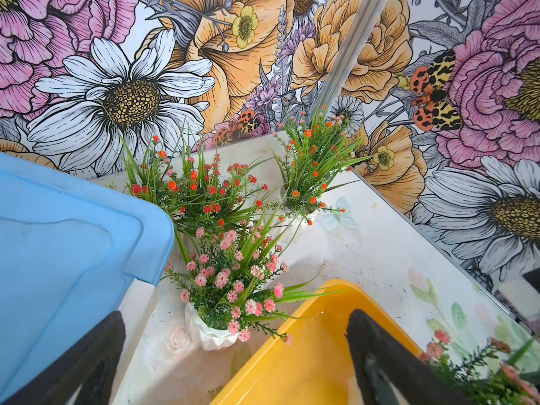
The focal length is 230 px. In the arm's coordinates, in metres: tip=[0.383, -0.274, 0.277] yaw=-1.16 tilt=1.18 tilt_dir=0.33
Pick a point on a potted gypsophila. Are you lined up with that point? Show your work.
Potted gypsophila: at (321, 148)
Spot straight below the gripper: (198, 375)
Offset right in the image ≈ 0.193 m
Offset up in the image ≈ 0.331 m
Image right, in the arm's axes = (cos(yaw), sin(yaw)) = (cos(-1.16), sin(-1.16)) = (0.399, -0.917)
Image up, in the arm's axes = (-sin(yaw), cos(yaw)) = (0.917, 0.399)
Move = offset right * image right + offset up * image up = 0.193 * (0.399, -0.917) + 0.331 * (0.917, 0.399) = (0.381, -0.045) m
Target = tip + move = (0.383, -0.274) + (0.381, -0.045) = (0.764, -0.319) m
Length of the move = sqrt(0.381^2 + (-0.045)^2) = 0.384 m
Lined up (within 0.02 m)? 0.384 >= 0.02, so no
